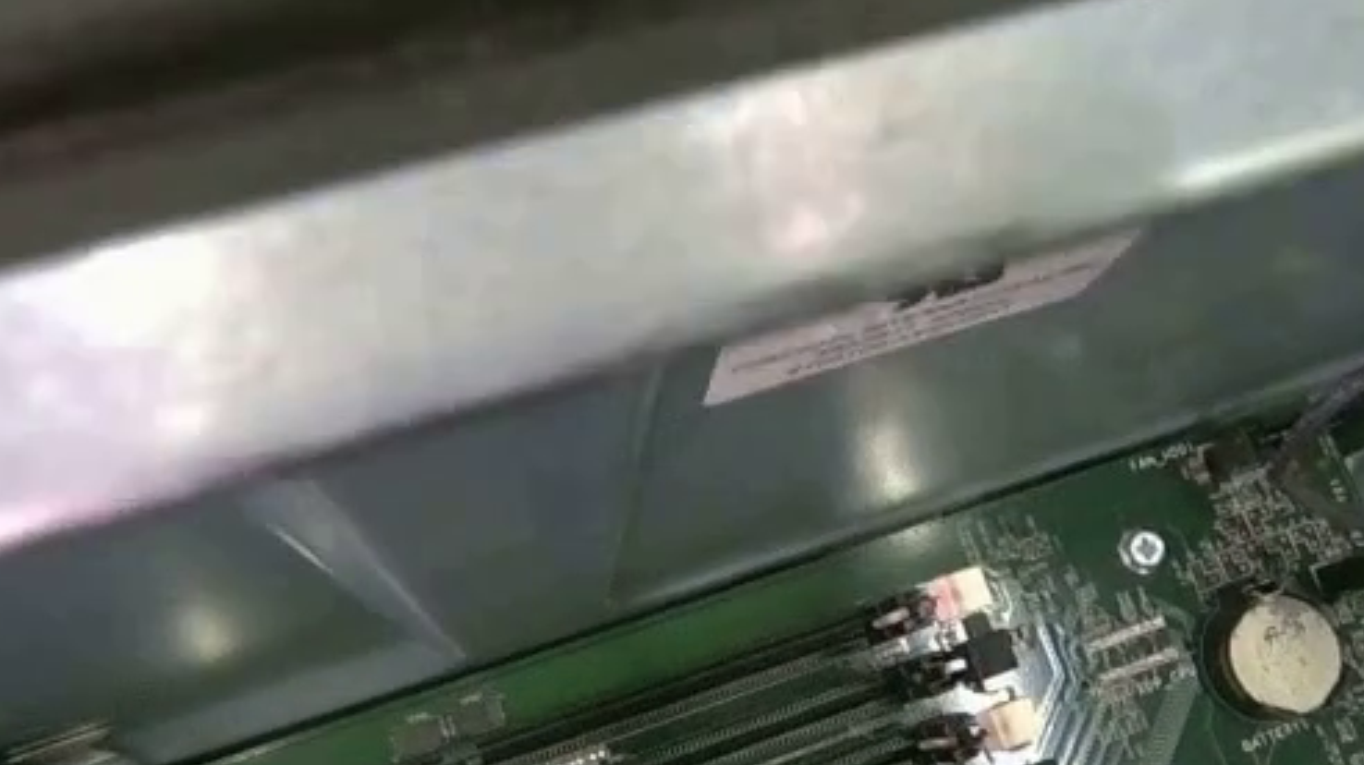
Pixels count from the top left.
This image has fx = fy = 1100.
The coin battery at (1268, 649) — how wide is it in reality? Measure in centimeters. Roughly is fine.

2cm

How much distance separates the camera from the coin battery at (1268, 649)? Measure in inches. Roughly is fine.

7in

